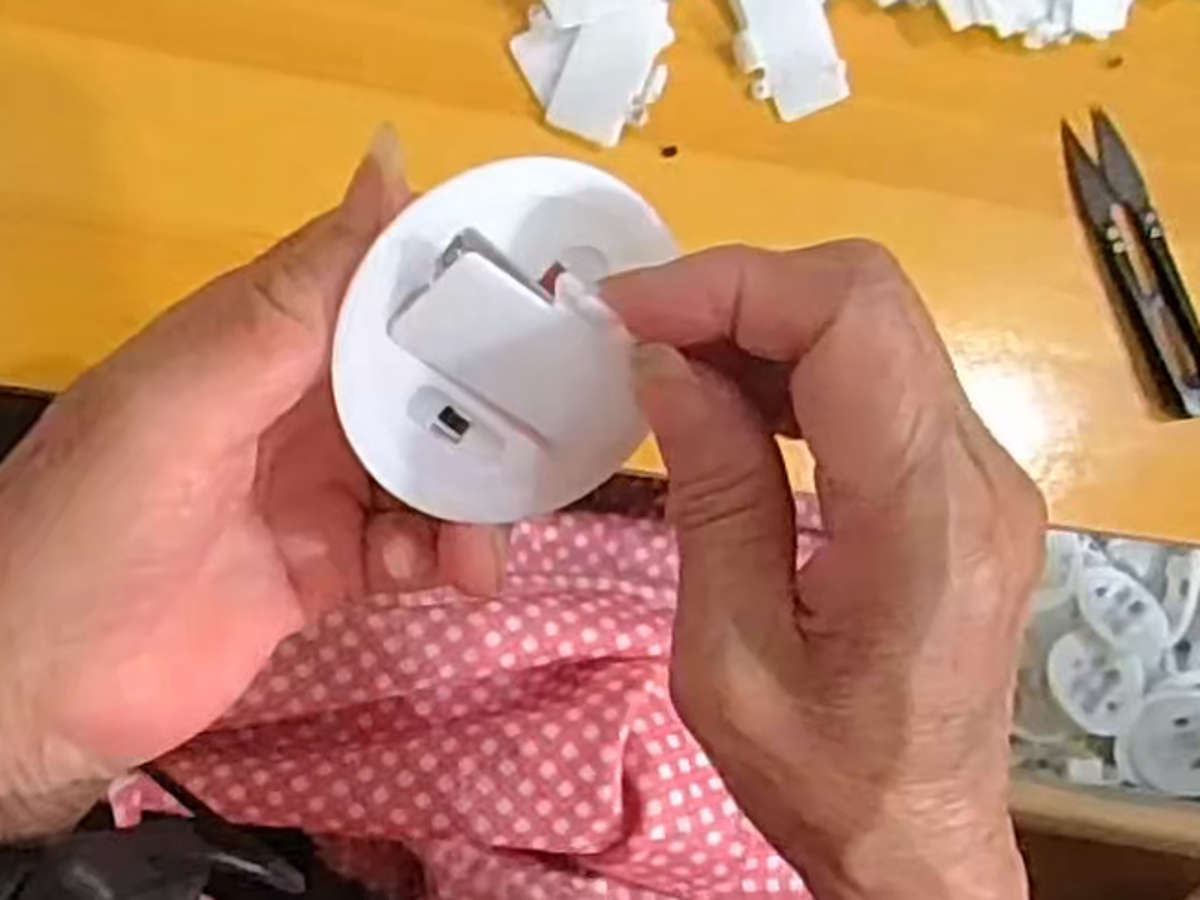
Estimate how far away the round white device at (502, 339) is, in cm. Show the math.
Endpoints: (502, 160), (502, 526)
Actual size ≈ 6.4 cm
Size in the image = 526 − 160 = 366 px
Focal length ≈ 1220 px
Distance = focal length × actual size / size in the image = 1220 × 6.4 / 366 = 21.3 cm
